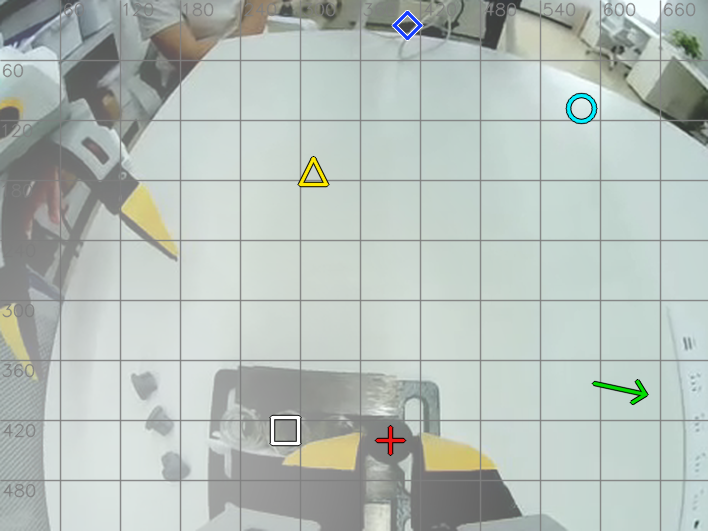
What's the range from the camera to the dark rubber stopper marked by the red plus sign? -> 110 millimetres
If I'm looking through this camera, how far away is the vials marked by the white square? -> 130 millimetres
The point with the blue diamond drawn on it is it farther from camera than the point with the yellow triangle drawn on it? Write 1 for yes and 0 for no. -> 1
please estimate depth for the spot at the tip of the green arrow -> 168 millimetres
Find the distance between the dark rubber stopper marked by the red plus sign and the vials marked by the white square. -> 49 millimetres
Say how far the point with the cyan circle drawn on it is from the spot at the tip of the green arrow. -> 403 millimetres
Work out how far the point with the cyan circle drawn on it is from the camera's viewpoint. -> 357 millimetres
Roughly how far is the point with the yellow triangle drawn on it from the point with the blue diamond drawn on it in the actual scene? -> 1839 millimetres
